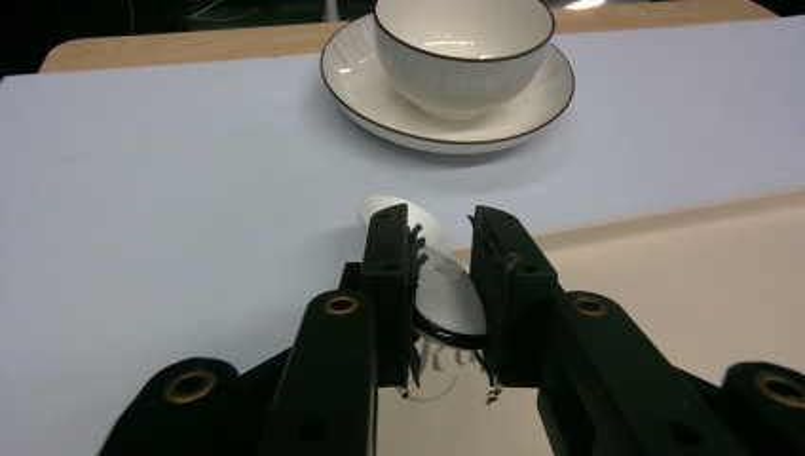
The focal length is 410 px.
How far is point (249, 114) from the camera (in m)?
0.30
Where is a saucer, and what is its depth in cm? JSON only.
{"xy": [376, 107], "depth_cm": 30.0}
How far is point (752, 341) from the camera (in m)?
0.20
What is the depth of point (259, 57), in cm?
34.8
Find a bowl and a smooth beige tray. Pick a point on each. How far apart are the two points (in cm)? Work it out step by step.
Bowl: at (479, 61), depth: about 22.4 cm
Smooth beige tray: at (699, 266), depth: about 23.0 cm
Difference across the image: about 16.8 cm
Depth difference = 23.0 - 22.4 = 0.6 cm
Distance = sqrt(difference across the image^2 + depth difference^2) = sqrt(16.8^2 + 0.6^2) = 16.8 cm
